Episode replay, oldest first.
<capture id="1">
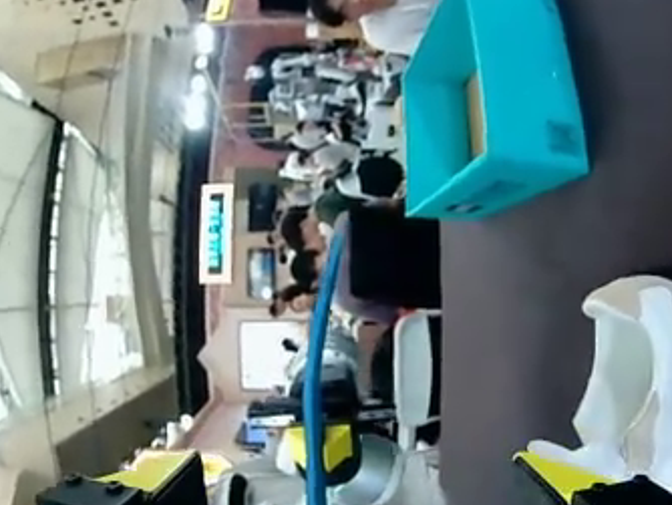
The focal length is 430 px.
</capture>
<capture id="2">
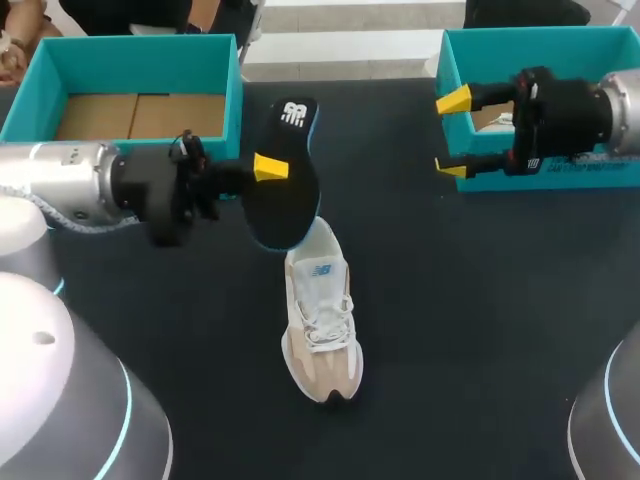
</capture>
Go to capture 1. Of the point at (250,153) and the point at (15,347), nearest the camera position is the point at (15,347).
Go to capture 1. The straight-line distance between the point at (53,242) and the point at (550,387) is 6.61 meters.
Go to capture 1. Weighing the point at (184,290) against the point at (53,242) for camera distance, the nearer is the point at (53,242).
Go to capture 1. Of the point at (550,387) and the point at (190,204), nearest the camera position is the point at (550,387).
